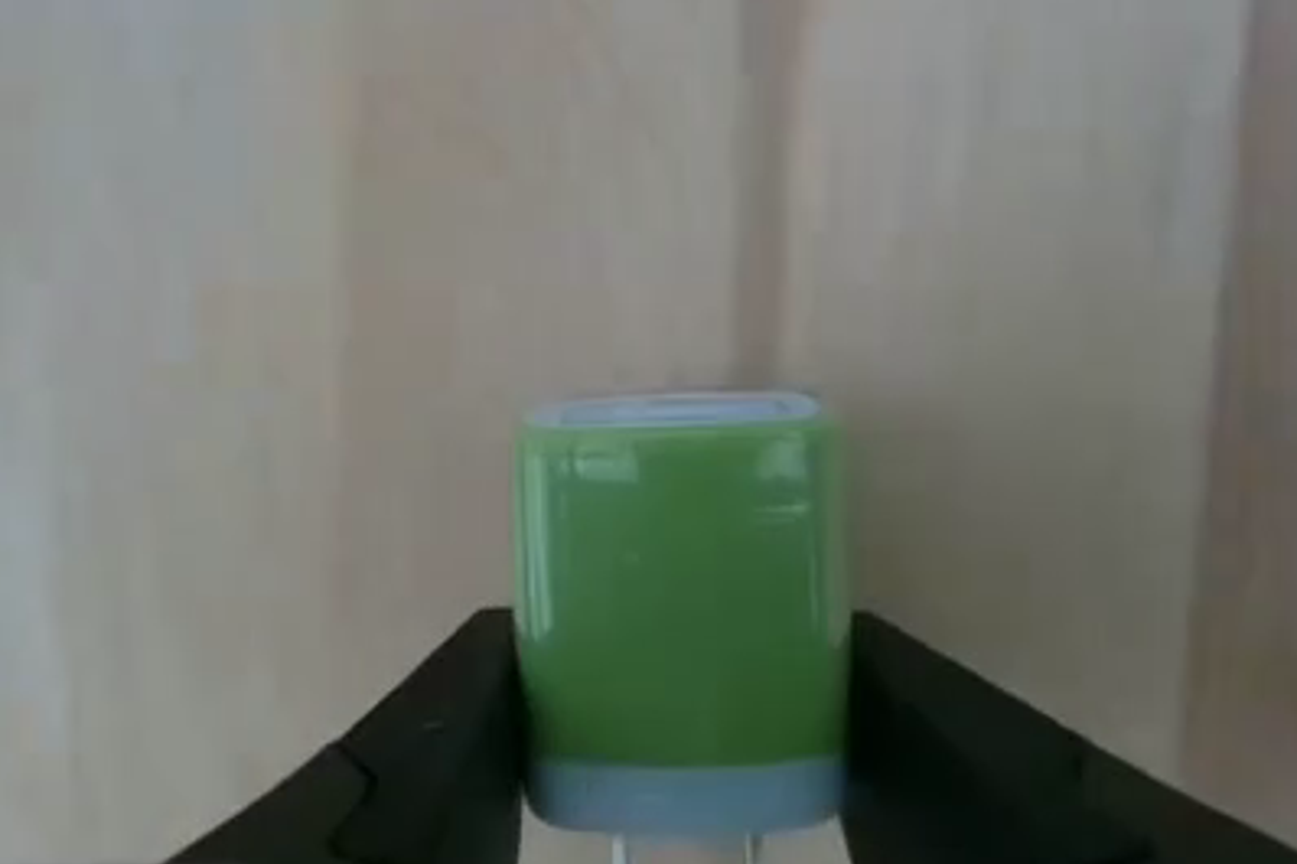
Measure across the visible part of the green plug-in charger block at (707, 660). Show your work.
True size ≈ 2.7 cm
Edges: (523, 665), (846, 657)
Size in the image = sqrt((846 - 523)^2 + (665 - 657)^2) = 323 px
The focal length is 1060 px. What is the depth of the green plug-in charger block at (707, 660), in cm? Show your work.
Depth = focal length * true size / size in the image = 1060 * 2.7 / 323 = 8.9 cm
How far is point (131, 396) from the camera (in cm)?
13.9
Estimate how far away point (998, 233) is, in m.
0.10
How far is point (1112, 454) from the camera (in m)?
0.10
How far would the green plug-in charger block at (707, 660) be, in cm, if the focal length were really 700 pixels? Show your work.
Depth = focal length * true size / size in the image = 700 * 2.7 / 323 = 5.9 cm
